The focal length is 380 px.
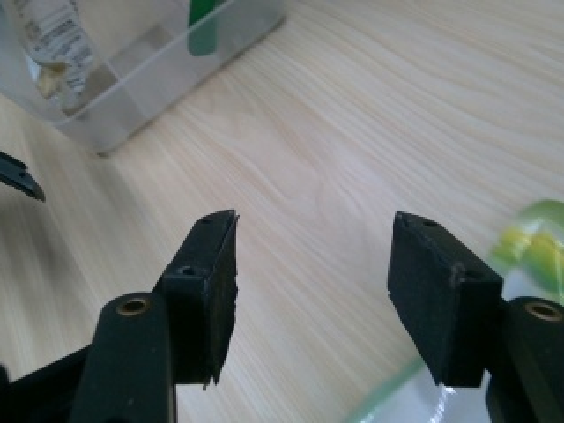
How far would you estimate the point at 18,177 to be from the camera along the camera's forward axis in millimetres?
220

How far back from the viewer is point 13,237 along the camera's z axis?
311 mm

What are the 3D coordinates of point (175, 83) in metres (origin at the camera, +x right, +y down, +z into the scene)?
(-0.088, -0.106, 0.315)

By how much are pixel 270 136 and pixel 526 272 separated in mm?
186

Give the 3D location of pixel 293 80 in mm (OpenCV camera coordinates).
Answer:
(9, -105, 307)

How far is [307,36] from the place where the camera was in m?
0.328

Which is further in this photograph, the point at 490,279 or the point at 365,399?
the point at 365,399

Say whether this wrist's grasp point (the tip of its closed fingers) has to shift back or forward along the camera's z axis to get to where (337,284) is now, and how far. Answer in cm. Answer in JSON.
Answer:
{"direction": "forward", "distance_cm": 10.6}

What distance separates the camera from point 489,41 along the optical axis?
0.885 feet

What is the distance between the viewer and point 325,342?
0.675 feet

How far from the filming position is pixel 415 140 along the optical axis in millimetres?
249

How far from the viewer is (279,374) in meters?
0.205

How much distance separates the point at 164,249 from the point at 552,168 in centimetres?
24.3

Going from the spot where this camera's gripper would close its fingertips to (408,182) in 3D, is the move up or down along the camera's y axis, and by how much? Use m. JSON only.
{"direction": "up", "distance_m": 0.027}

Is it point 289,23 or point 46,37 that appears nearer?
point 46,37

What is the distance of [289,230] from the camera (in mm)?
244

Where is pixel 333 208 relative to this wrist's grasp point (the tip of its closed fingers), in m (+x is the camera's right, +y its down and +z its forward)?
(0.026, -0.010, 0.130)

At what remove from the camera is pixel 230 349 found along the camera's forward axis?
0.218 meters

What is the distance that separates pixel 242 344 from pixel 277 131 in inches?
6.05

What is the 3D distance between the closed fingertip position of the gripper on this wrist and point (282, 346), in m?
0.119

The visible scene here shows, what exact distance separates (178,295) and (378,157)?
0.673 ft

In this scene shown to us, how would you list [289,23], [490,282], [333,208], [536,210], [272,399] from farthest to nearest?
[289,23], [333,208], [272,399], [536,210], [490,282]

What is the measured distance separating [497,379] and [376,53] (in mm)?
274

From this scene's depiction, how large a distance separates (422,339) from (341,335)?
0.127 meters

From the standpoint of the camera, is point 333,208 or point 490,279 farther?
point 333,208

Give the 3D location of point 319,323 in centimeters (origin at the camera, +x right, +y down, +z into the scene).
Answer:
(2.1, 6.2, 21.1)

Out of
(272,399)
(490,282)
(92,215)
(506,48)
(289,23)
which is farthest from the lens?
(289,23)
